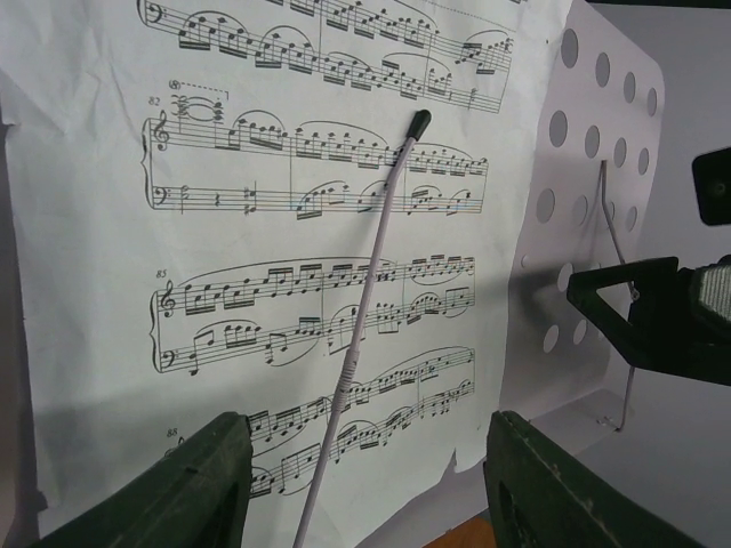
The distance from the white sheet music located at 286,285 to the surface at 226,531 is 3.3 inches.
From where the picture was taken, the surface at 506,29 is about 7.8 inches away.
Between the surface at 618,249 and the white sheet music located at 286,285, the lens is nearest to the white sheet music located at 286,285.
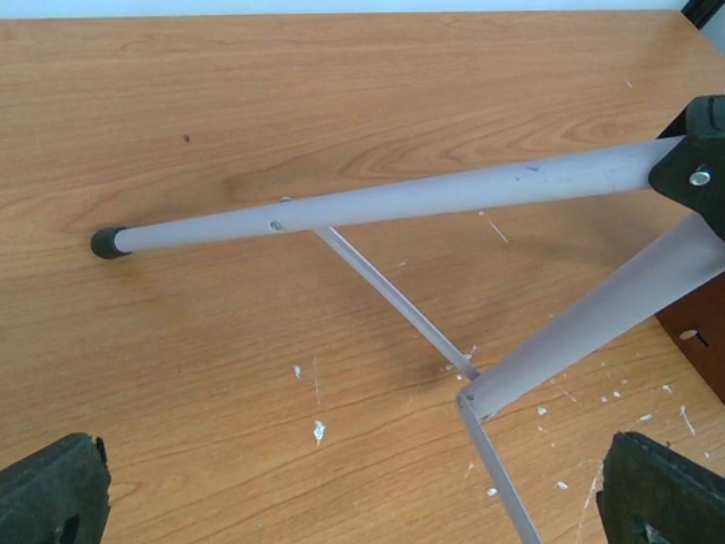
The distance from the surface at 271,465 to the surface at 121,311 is 5.0 inches.
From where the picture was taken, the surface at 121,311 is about 12.1 inches away.
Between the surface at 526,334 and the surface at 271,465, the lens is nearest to the surface at 271,465.
